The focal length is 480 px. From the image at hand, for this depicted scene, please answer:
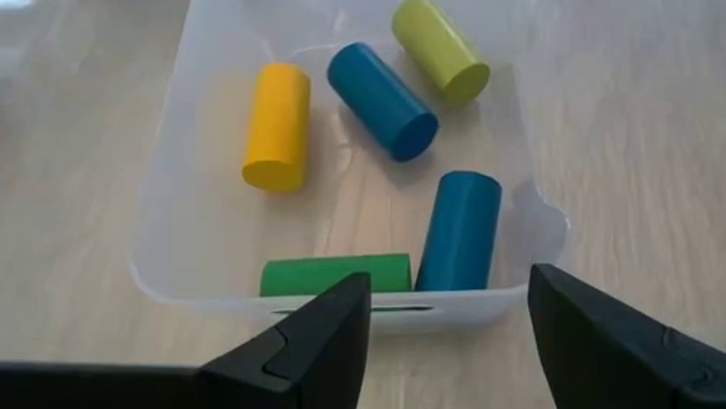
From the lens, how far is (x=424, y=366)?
0.202 metres

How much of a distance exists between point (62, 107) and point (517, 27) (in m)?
0.281

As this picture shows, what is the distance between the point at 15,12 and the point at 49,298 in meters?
0.231

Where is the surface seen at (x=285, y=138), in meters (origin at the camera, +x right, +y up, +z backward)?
(-0.036, 0.031, -0.229)

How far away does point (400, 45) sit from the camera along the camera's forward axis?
28.4 cm

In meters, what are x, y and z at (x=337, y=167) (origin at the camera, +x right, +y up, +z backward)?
(-0.013, 0.019, -0.253)

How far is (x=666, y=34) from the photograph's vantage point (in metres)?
0.265

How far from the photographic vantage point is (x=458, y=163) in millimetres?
244

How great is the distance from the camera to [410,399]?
0.196 meters

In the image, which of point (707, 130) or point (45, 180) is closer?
point (707, 130)

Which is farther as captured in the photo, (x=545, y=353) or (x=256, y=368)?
(x=545, y=353)

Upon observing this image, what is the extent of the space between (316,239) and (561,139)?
0.136m

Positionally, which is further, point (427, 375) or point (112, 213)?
point (112, 213)

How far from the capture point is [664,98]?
246 millimetres

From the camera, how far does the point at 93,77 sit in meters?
0.310

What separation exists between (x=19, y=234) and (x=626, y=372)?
0.294m

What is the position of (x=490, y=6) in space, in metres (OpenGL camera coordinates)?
(0.079, 0.122, -0.292)

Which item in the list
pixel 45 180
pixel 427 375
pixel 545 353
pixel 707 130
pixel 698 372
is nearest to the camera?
pixel 698 372

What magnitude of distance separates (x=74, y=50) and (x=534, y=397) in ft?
1.126

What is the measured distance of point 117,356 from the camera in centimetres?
22.3

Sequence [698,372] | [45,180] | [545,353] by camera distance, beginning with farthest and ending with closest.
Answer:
[45,180]
[545,353]
[698,372]

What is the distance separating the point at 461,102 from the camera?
246 mm

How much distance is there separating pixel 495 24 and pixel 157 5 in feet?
0.747
